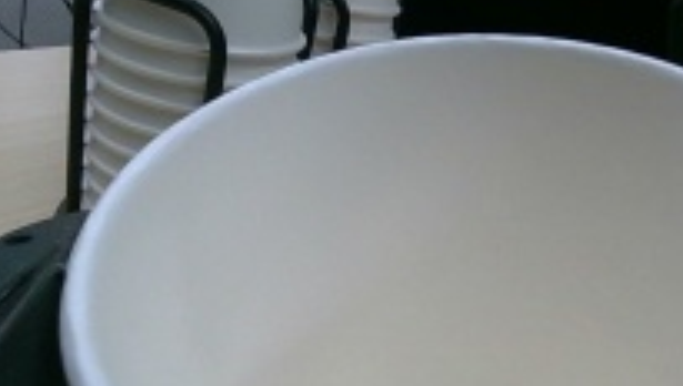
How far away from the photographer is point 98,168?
0.997 feet

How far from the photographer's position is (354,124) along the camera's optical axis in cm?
10.1

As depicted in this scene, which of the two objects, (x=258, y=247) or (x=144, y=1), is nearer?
(x=258, y=247)

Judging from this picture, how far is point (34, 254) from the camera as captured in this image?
79mm

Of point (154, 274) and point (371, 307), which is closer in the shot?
point (154, 274)

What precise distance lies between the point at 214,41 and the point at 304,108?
17.5 cm

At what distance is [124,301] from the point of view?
0.078 metres

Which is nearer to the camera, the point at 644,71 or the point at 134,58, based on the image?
the point at 644,71

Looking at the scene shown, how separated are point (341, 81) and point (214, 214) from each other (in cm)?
2.5

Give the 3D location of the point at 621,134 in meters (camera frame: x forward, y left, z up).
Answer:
(0.091, -0.036, 0.008)

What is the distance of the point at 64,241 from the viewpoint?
0.270 feet

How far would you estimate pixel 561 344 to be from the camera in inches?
4.17

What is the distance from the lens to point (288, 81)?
3.80 inches

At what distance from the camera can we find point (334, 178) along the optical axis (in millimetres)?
103

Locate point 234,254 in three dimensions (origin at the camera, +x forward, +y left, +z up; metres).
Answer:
(0.097, 0.014, -0.008)

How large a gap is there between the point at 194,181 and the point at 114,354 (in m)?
0.025

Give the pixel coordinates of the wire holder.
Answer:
(144, 38)

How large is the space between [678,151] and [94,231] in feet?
0.223
